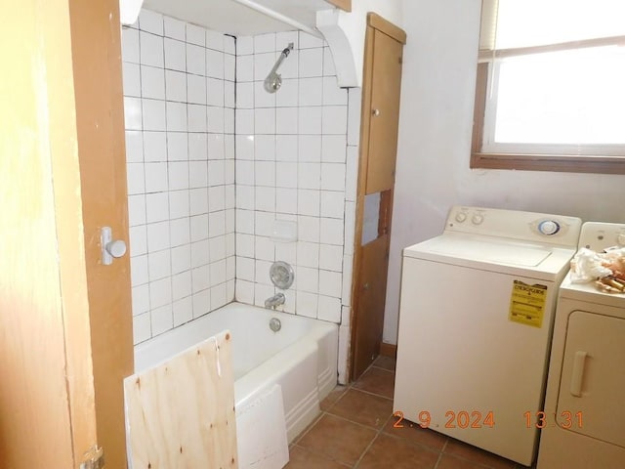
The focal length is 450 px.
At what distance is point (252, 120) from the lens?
8.18 feet

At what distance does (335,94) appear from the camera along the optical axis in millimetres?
2248

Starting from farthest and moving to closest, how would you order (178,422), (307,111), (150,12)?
(307,111)
(150,12)
(178,422)

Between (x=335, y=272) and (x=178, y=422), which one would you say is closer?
(x=178, y=422)

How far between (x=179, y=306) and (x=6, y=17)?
5.22 feet

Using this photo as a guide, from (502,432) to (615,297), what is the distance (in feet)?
2.38

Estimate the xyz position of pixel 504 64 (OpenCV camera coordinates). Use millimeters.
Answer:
(955, -843, 2260)

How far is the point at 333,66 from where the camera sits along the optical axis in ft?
7.34

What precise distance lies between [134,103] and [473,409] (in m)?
1.93

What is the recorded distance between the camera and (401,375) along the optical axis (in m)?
2.07

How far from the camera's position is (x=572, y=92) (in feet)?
6.97

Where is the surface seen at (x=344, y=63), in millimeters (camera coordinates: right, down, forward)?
(145, -779, 2076)

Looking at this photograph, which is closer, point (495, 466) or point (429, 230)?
point (495, 466)

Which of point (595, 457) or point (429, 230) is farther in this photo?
point (429, 230)

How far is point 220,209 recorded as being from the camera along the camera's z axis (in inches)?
99.3

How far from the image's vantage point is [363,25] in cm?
209

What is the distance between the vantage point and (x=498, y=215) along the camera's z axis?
2.18 meters

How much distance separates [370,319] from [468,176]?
3.12 feet

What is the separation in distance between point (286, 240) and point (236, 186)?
448 mm

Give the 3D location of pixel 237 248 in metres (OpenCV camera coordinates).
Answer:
(-0.44, 0.08, 2.68)

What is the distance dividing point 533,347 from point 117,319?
56.9 inches

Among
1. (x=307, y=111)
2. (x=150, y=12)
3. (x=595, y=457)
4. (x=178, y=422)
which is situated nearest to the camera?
(x=178, y=422)

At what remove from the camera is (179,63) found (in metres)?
2.13
